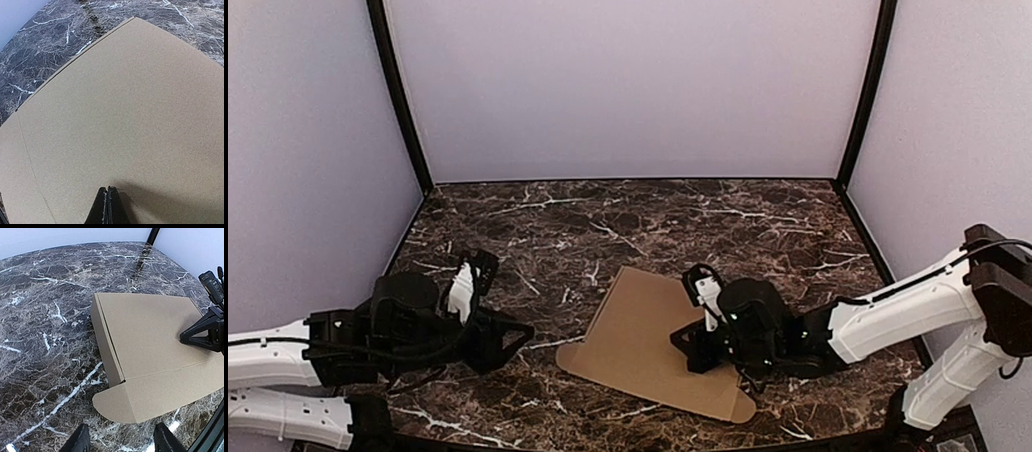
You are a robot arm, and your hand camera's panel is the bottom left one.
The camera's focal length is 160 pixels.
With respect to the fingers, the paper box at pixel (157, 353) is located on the right.
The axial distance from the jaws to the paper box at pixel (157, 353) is 174 millimetres.
